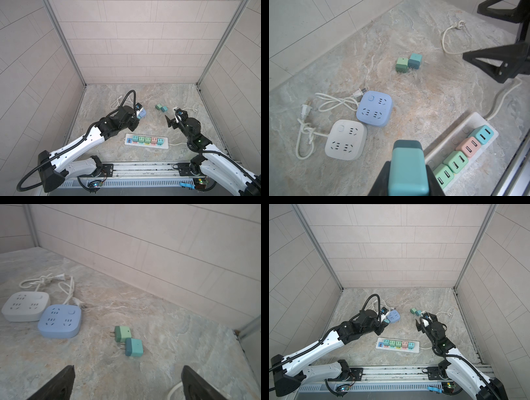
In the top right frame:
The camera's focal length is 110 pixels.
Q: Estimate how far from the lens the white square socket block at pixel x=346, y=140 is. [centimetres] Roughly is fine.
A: From the viewpoint of this photo, the white square socket block at pixel x=346, y=140 is 30 centimetres away.
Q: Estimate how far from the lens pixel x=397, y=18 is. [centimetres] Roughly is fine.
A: From the viewpoint of this photo, pixel x=397, y=18 is 55 centimetres away.
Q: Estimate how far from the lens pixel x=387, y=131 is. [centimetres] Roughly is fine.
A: From the viewpoint of this photo, pixel x=387, y=131 is 33 centimetres away.
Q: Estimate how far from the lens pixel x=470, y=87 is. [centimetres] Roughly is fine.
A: From the viewpoint of this photo, pixel x=470, y=87 is 36 centimetres away.
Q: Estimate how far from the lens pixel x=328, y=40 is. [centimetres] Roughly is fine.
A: From the viewpoint of this photo, pixel x=328, y=40 is 51 centimetres away.
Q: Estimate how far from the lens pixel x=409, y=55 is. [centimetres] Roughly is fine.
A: From the viewpoint of this photo, pixel x=409, y=55 is 45 centimetres away.
